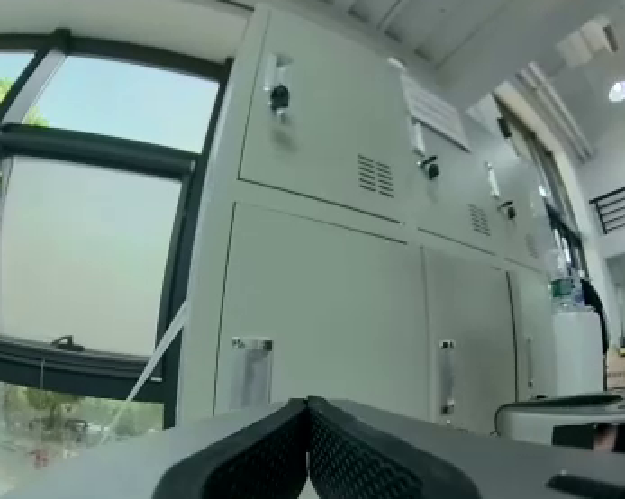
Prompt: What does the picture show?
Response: A low, tilted view of pale lockers beside a dark-framed window, with a gripper's dark jaws at the bottom edge.

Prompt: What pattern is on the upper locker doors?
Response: They have groups of short horizontal vent slots.

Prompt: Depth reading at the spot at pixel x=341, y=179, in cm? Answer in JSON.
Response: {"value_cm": 37}

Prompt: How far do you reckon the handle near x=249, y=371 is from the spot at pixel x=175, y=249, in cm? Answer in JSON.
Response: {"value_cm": 78}

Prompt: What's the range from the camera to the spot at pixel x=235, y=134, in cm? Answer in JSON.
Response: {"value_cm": 32}

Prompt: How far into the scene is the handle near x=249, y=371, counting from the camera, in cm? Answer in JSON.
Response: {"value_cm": 24}

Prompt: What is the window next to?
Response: The pale lockers

